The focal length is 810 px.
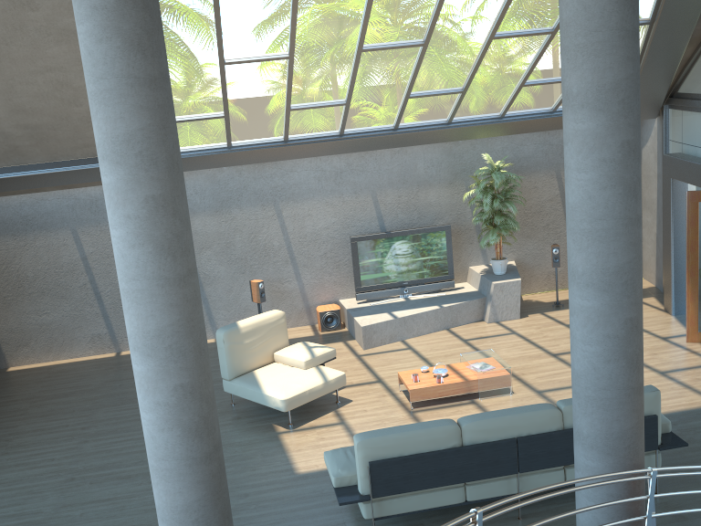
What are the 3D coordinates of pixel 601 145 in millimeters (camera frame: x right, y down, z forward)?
(1243, -582, 4035)

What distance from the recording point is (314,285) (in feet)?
41.7

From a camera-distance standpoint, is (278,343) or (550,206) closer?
(278,343)

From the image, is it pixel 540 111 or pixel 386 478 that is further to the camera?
pixel 540 111

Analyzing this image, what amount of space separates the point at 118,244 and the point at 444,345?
26.2 feet

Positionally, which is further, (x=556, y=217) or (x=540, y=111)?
(x=556, y=217)

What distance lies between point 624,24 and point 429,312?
8105 millimetres

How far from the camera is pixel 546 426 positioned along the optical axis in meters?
6.71

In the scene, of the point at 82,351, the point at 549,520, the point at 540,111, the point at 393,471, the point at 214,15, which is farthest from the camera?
the point at 82,351

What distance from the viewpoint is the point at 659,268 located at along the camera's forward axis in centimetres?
1287

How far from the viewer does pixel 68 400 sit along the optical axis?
1057cm

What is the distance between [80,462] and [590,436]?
6.11m

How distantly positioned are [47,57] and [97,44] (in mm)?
5235

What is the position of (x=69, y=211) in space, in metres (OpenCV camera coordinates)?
(-4.12, -0.76, 11.86)

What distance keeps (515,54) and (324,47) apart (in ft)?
7.96

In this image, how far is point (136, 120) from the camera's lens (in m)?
3.62

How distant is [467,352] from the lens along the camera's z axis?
9.88m

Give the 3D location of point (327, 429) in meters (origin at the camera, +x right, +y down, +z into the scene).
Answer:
(-0.26, 1.84, 8.92)

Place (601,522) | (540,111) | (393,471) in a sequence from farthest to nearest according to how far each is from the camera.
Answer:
(540,111) → (393,471) → (601,522)

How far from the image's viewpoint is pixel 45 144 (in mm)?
10050

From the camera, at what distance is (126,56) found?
3555mm

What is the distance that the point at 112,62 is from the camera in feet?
11.7

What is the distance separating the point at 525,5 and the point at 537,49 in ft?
3.49
